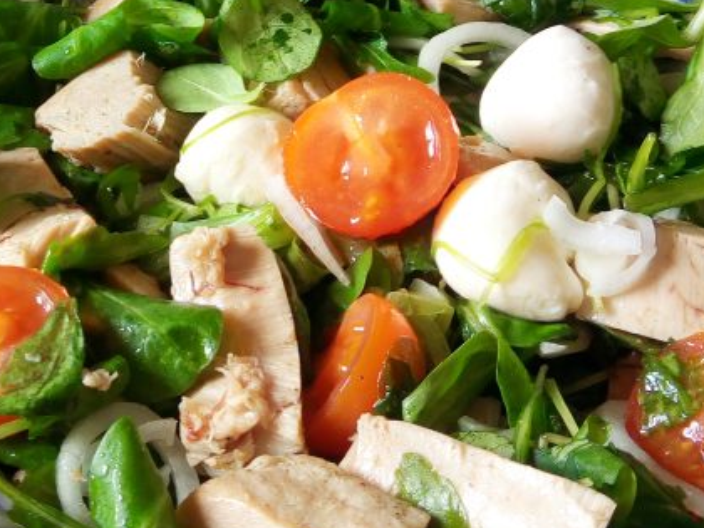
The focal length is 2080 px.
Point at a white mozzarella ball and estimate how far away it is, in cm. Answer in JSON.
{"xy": [507, 243], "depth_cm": 35.2}
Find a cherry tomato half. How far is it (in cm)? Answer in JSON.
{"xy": [357, 372], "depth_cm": 35.3}
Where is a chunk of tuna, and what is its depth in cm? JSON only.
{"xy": [495, 508], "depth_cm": 32.5}
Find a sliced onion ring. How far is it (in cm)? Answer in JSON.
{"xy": [686, 490], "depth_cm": 33.6}
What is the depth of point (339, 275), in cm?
37.0
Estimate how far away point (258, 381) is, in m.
0.346
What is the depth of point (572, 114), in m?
0.369
